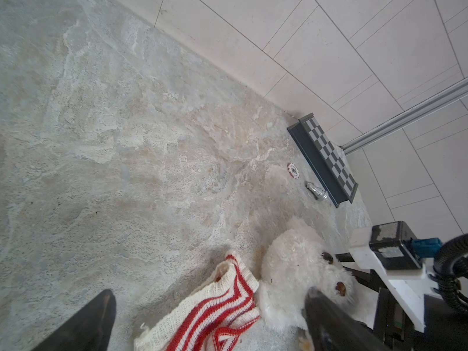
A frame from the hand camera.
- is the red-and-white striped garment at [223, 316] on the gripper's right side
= Yes
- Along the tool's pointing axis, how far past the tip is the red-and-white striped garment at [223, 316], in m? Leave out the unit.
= 0.080
